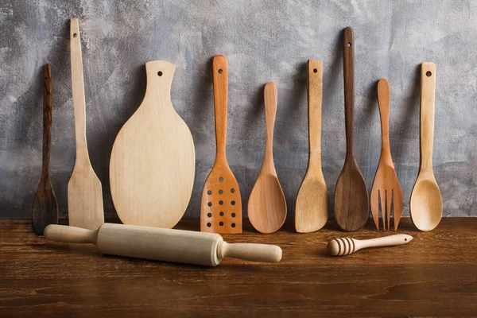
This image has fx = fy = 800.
Prompt: How far is the wooden rolling pin at (x=162, y=244) from where the picture was taken? Tell me briefly.
Response: Approximately 123 centimeters.

Prompt: Guess how far the point at (x=21, y=262) is from the lens. Tell me briefly.
Response: About 124 centimeters.

Prompt: Need depth of the wooden honey dipper from the camera. Tell me briefly.
Response: The camera is 129 centimeters from the wooden honey dipper.

Prompt: Now find how far the wooden fork at (x=385, y=171) is from the wooden rolling pin at (x=162, y=244). Tell me briefly.
Response: It comes to 44 centimeters.

Prompt: What's the distance to the deep bowl wooden spoon at (x=350, y=170) from the camera position? Tell me briefly.
Response: Looks like 141 centimeters.

